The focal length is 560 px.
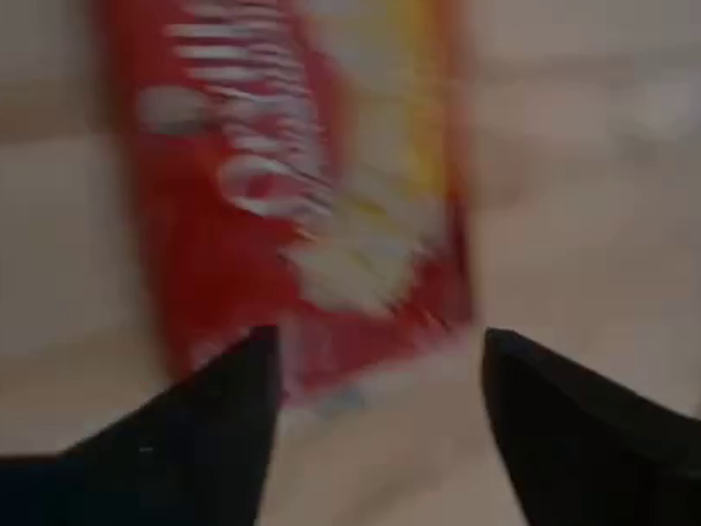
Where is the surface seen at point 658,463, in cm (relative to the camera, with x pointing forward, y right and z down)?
(5.9, 3.3, 2.1)

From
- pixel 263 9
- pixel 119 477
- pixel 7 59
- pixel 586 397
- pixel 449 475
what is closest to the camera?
pixel 119 477

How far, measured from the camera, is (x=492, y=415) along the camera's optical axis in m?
0.100

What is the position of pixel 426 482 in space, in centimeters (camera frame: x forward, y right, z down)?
(23.9, 3.3, 9.3)

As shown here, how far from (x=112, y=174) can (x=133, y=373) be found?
0.187 ft

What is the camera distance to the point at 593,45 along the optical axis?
0.257m

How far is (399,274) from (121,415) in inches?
4.22

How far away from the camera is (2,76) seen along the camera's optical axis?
0.129 metres

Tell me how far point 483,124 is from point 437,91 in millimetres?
28

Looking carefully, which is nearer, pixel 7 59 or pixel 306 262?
pixel 7 59

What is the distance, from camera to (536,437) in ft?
0.275

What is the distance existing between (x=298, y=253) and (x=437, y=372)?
0.283ft

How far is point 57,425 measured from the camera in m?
0.149

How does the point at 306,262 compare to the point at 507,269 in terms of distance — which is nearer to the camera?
the point at 306,262

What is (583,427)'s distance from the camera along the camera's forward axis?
2.82 inches

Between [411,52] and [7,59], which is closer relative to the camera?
[7,59]

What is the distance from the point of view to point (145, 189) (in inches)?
6.01

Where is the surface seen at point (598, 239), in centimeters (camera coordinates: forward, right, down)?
(28.4, 12.6, -1.2)

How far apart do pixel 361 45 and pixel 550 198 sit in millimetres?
121

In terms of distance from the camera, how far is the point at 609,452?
0.219 ft

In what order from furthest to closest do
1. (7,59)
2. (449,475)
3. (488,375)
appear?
(449,475) > (7,59) > (488,375)

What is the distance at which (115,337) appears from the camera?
0.507 feet

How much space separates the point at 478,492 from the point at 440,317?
94 mm
